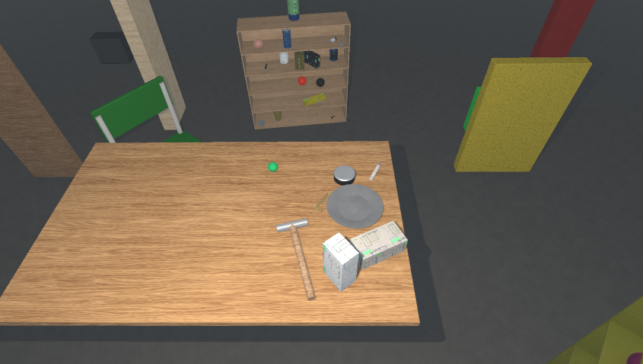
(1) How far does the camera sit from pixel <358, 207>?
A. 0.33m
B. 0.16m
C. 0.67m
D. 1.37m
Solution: D
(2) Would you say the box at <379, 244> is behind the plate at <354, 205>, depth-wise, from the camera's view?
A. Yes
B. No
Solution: B
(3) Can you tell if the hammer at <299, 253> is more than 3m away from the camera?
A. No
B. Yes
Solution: A
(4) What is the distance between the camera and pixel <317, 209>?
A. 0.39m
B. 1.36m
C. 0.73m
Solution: B
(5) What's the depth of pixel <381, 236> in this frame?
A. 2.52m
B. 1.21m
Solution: B
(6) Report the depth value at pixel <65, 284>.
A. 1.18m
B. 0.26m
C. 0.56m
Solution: A
